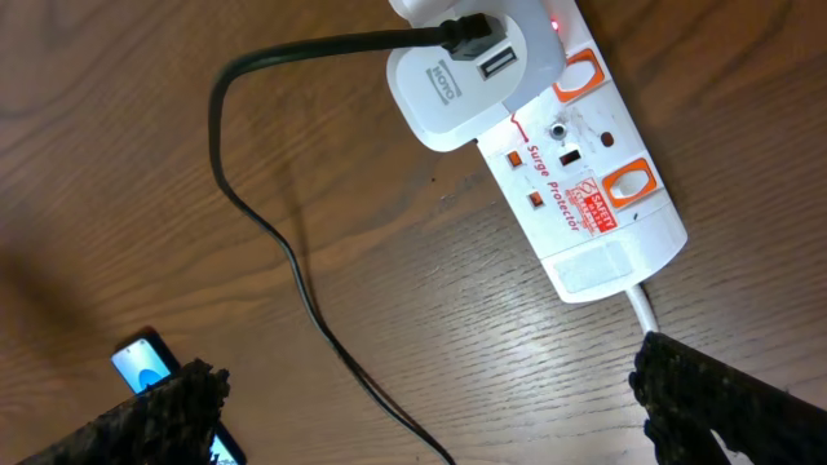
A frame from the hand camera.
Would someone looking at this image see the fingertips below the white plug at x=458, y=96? Yep.
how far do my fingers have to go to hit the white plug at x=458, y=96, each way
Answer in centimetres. 1.9 centimetres to the right, 5.0 centimetres up and 10.4 centimetres forward, relative to the hand.
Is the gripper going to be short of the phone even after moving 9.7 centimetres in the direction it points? yep
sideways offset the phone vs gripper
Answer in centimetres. Roughly 24.7 centimetres to the left for the phone.
